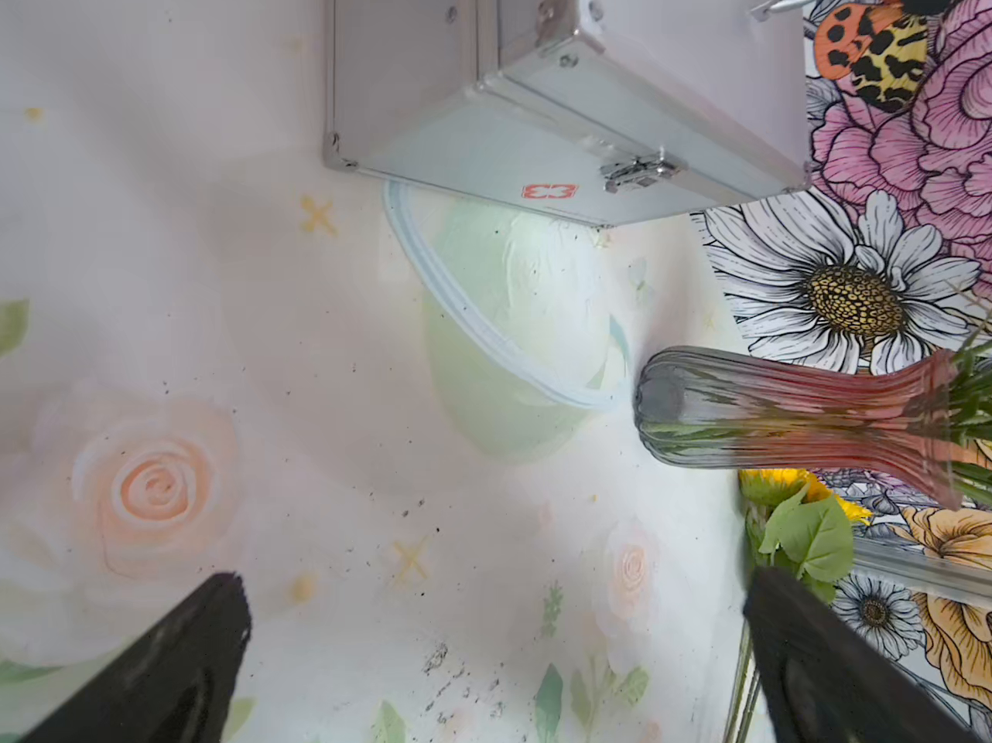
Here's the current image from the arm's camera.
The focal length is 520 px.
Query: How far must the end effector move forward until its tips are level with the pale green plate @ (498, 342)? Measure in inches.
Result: That'd be 9.6in.
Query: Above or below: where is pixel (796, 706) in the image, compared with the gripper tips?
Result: Pixel (796, 706) appears below the gripper tips in the image.
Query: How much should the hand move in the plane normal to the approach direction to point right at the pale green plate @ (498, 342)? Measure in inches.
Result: Move 0.1in to the left and 3.5in down.
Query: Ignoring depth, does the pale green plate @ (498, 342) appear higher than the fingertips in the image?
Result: Yes.
